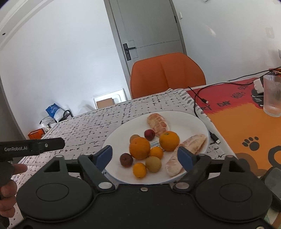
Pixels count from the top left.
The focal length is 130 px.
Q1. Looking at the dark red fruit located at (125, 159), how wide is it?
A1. 1.0 in or so.

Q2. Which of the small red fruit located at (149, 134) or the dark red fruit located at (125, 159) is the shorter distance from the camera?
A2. The dark red fruit is nearer the lens.

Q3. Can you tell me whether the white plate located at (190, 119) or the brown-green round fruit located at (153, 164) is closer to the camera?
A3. the brown-green round fruit

